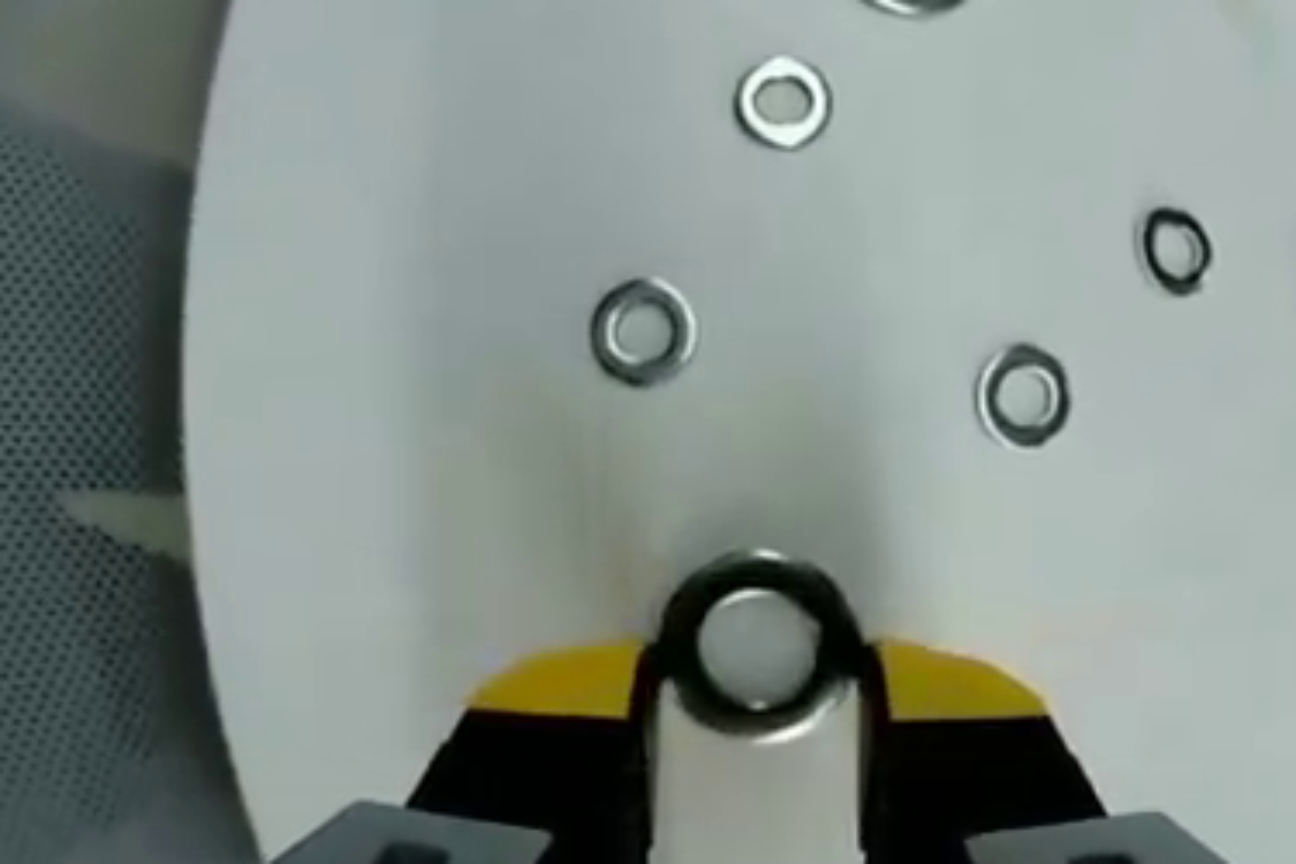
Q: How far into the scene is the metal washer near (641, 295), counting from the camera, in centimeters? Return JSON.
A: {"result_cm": 13.2}
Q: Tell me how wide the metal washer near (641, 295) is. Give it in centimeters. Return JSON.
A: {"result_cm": 1.9}
